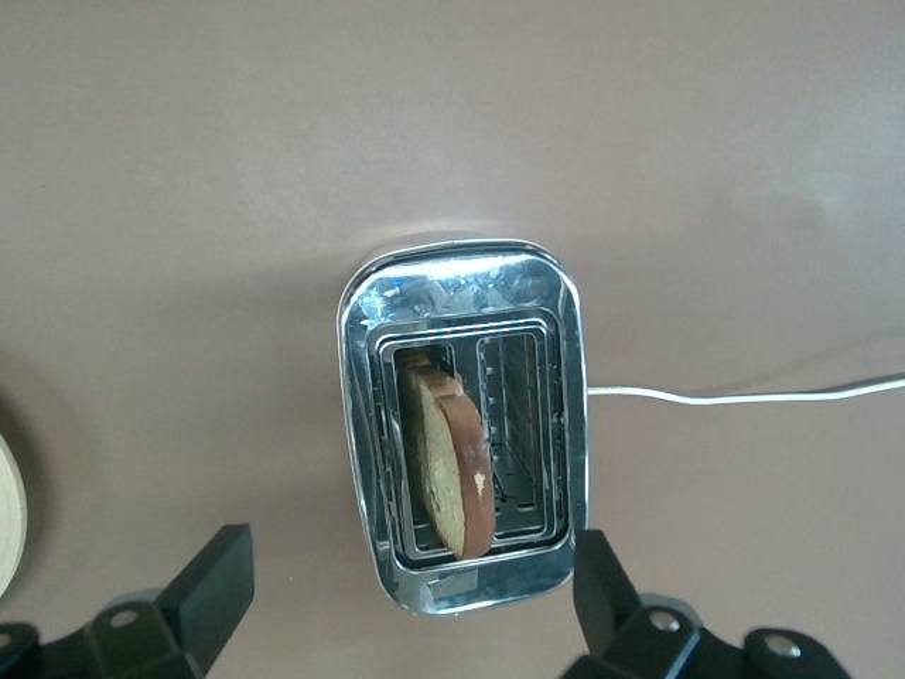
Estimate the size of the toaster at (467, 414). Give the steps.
Physical size ≈ 24.7 cm
Endpoints: (449, 243), (489, 605)
Apparent size = √((489 - 449)² + (605 - 243)²) = 364 px
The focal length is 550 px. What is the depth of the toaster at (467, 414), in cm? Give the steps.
Distance from the camera = focal length × physical size / apparent size = 550 × 24.7 / 364 = 37.3 cm
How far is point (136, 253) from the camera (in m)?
0.467
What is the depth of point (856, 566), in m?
0.642
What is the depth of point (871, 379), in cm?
59.3
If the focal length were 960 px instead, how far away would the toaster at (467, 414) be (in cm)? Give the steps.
Distance from the camera = focal length × physical size / apparent size = 960 × 24.7 / 364 = 65.1 cm
